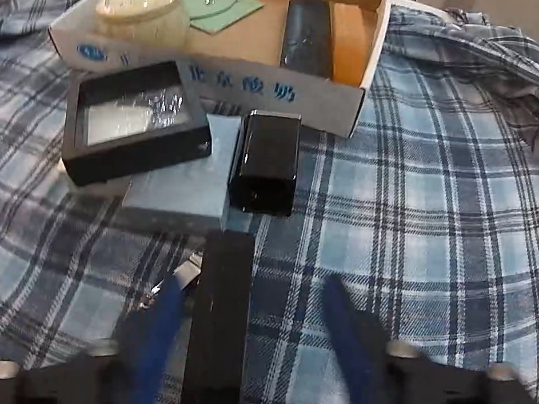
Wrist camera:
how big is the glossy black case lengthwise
4.8 cm
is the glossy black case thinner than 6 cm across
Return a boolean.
True
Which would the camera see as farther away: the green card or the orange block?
The green card
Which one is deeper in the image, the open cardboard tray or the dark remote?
The dark remote
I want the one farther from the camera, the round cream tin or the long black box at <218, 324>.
The round cream tin
